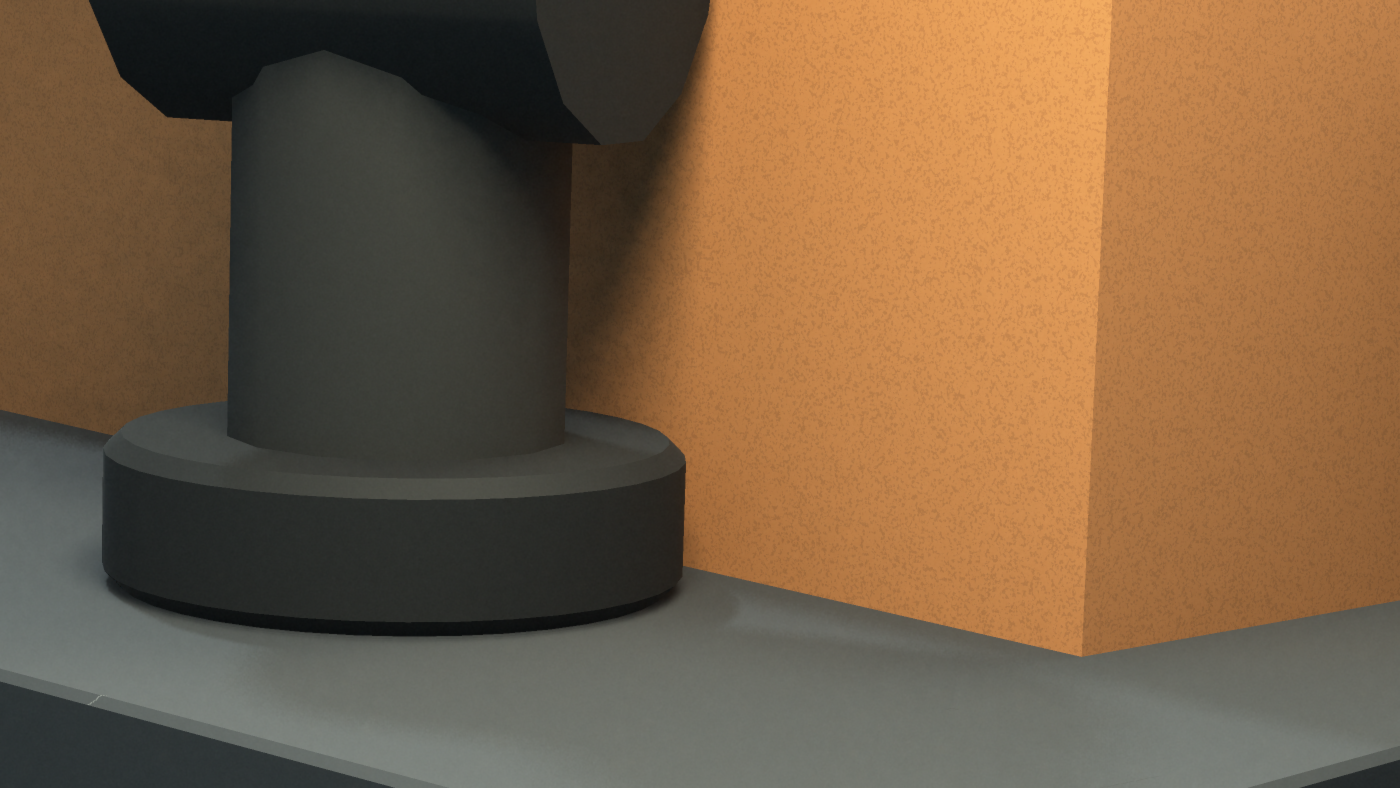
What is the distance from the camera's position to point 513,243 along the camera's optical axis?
2.821 ft

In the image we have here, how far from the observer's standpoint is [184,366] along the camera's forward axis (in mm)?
1077

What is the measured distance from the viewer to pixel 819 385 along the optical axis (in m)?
0.891

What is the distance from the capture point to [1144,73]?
32.60 inches

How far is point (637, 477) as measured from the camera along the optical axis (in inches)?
33.87

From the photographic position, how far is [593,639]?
0.839 metres

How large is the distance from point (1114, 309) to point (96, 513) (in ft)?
0.947

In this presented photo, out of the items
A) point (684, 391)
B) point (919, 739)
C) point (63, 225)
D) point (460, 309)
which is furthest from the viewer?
point (63, 225)

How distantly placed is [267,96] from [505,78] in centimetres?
5.9

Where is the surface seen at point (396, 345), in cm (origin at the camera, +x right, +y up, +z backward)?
(-6.8, 1.1, -85.1)

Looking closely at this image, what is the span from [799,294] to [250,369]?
129 millimetres

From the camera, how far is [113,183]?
1096 mm

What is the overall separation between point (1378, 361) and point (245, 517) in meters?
0.268

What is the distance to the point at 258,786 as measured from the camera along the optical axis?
0.735m

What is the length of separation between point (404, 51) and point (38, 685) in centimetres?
16.2

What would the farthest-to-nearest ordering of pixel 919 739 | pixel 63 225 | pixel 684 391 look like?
pixel 63 225 → pixel 684 391 → pixel 919 739

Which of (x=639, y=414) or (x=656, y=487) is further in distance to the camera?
(x=639, y=414)

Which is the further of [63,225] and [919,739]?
[63,225]

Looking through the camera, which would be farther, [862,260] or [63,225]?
[63,225]

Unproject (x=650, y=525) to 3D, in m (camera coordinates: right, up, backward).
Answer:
(-0.011, -0.030, -0.865)

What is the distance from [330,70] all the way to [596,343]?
0.131 metres

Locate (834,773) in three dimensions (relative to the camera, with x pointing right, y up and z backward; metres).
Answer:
(0.025, -0.072, -0.723)

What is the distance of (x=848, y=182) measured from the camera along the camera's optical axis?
2.886 ft
